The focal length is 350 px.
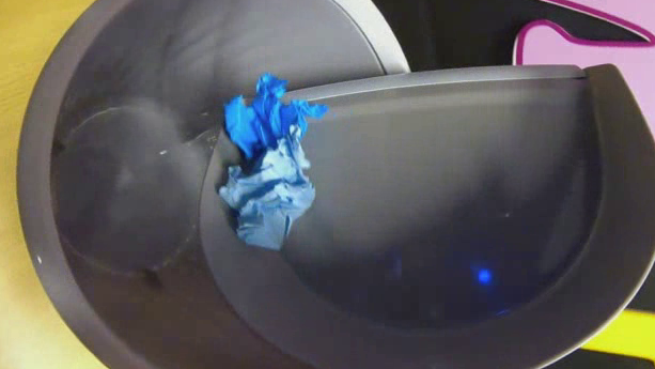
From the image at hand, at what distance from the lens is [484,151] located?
0.148m

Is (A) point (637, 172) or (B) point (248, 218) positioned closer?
(A) point (637, 172)

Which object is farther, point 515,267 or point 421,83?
point 421,83

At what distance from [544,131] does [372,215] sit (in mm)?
97

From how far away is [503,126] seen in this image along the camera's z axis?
0.480 ft

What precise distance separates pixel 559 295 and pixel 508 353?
3.7 centimetres

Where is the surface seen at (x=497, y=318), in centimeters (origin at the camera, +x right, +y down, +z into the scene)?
(6.8, 6.4, 12.0)

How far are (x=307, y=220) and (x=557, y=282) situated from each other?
12.3 centimetres

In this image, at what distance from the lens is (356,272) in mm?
156

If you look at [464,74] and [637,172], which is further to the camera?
[464,74]

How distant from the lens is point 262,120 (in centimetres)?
18.0

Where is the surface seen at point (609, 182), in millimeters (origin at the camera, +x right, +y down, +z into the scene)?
(125, -3, 115)

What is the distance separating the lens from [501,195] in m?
0.141

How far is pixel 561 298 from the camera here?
10.5 centimetres

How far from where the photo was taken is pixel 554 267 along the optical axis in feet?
0.389

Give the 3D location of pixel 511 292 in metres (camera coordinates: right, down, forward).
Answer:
(0.076, 0.053, 0.124)

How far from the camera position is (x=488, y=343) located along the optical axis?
10.7cm

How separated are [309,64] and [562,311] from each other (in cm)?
22.1

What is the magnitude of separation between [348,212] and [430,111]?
69 mm

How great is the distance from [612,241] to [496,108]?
0.299 ft

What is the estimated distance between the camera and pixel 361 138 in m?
0.171
